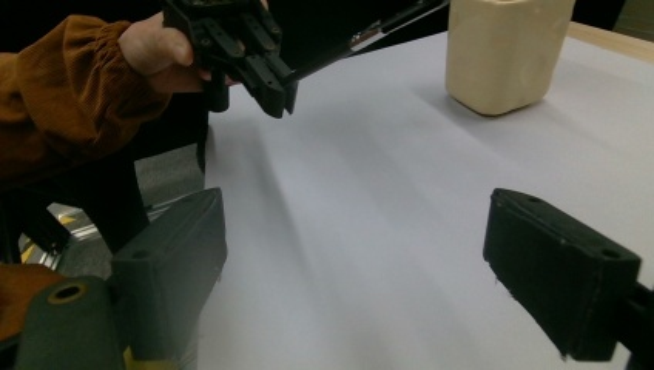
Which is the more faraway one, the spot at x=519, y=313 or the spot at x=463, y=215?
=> spot at x=463, y=215
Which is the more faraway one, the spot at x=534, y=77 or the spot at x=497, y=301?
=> spot at x=534, y=77
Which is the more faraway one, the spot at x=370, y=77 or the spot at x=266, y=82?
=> spot at x=370, y=77
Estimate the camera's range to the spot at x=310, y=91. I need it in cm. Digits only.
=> 46.1
